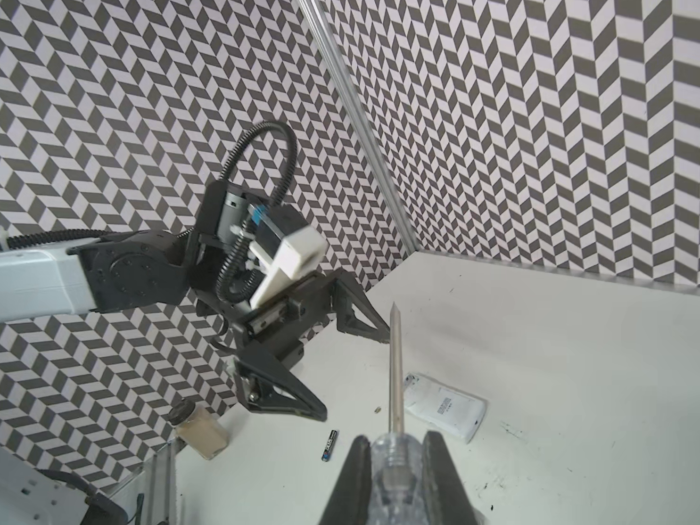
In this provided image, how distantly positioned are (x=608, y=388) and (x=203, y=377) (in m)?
0.765

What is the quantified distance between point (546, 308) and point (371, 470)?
50.5 centimetres

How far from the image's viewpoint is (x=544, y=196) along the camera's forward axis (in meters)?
0.491

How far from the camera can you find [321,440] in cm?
48.9

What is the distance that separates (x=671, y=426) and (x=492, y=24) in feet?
1.654

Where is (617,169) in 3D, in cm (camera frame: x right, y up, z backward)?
(35.4, 11.6, -38.3)

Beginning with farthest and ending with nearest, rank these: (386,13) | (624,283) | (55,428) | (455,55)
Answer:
(55,428) → (386,13) → (455,55) → (624,283)

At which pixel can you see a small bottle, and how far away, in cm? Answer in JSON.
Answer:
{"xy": [199, 429], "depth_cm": 58.7}

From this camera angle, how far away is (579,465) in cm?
28.3

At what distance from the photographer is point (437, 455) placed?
73mm

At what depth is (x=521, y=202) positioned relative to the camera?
533 millimetres

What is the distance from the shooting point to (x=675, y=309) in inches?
14.20

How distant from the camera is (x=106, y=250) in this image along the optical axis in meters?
0.294

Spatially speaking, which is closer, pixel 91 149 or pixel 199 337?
pixel 91 149

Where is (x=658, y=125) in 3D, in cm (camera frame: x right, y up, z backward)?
(35.3, 15.0, -32.7)

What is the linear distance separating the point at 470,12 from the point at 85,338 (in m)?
0.843

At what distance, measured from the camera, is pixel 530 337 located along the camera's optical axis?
44.6 cm

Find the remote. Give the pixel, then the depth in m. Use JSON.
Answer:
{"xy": [330, 444], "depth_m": 0.470}

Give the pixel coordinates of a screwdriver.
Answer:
(394, 370)

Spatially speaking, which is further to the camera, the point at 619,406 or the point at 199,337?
the point at 199,337
